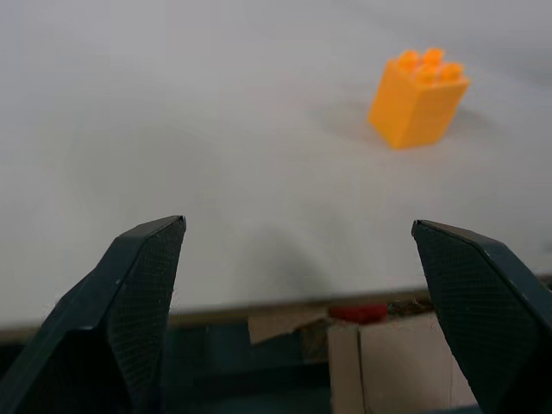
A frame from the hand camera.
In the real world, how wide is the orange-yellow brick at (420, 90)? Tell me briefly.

A grasp on the orange-yellow brick at (420, 90) requires a jaw opening of about 4.3 cm.

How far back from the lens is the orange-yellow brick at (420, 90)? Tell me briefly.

The distance from the camera to the orange-yellow brick at (420, 90) is 16.4 cm.

